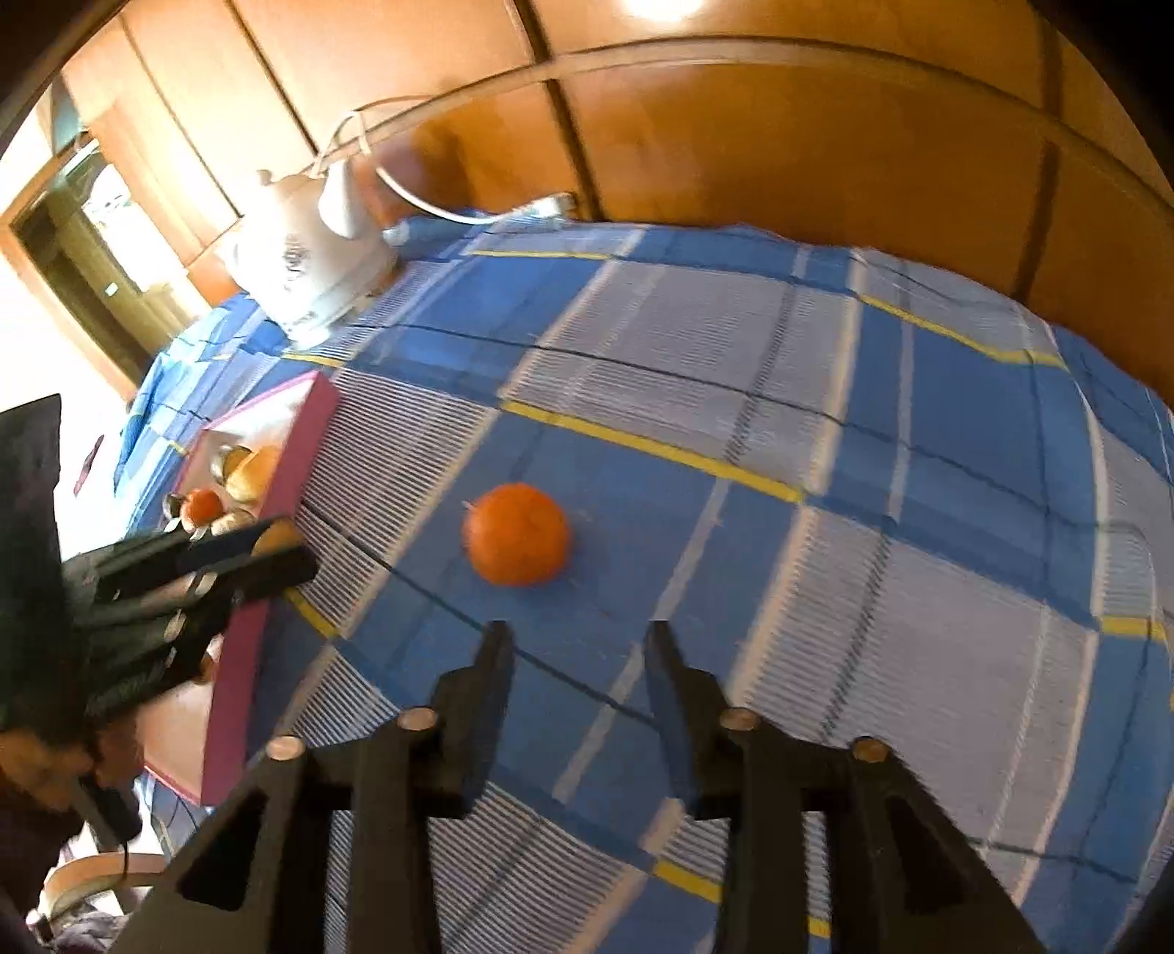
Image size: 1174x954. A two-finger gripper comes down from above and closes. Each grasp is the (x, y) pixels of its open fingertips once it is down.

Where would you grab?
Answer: [[466, 591], [581, 495]]

